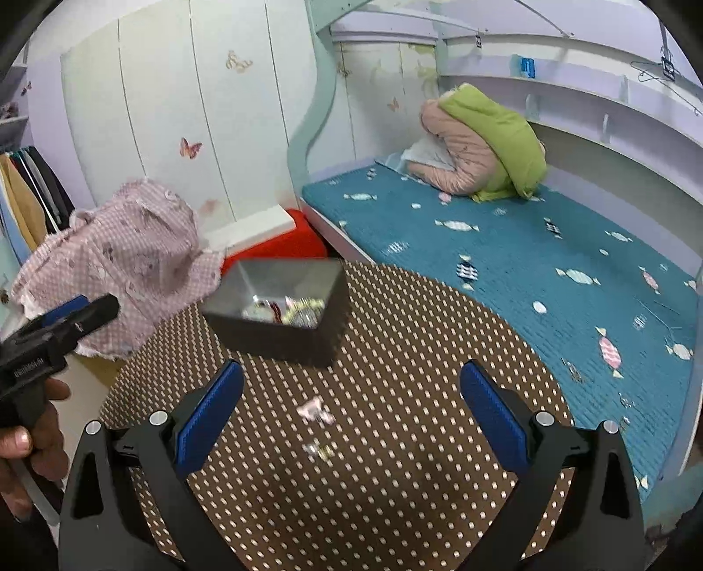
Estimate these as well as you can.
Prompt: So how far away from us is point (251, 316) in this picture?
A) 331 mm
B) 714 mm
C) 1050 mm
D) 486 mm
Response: A

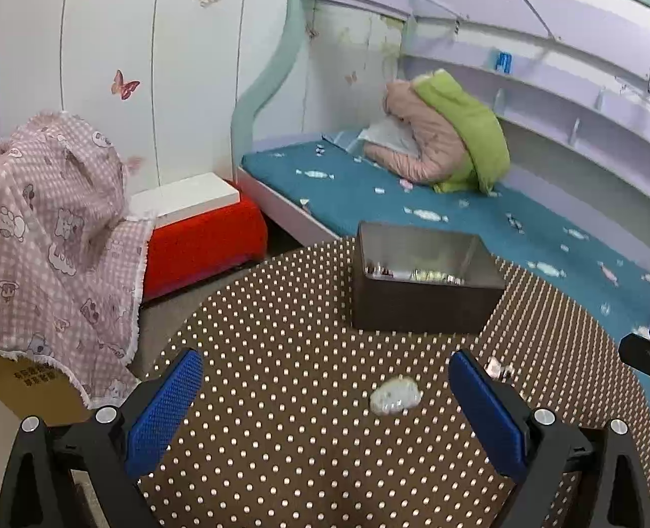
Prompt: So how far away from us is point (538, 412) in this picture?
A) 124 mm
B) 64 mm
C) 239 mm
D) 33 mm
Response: B

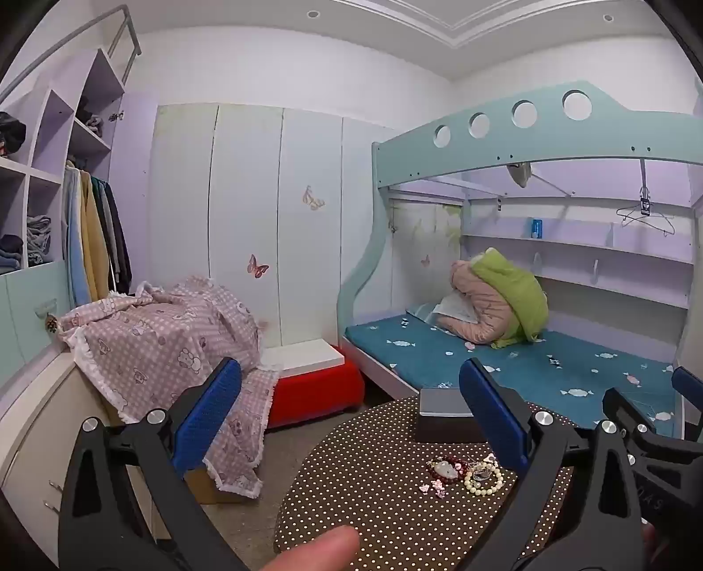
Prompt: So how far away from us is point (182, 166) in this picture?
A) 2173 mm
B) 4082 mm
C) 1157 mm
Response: C

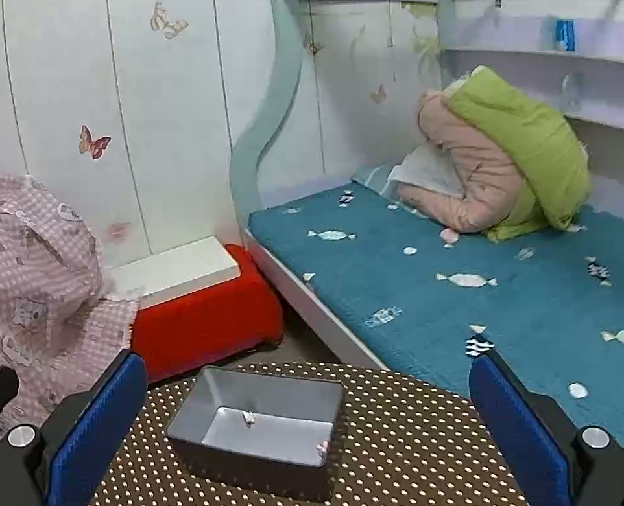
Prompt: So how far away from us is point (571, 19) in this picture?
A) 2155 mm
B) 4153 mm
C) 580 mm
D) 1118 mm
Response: D

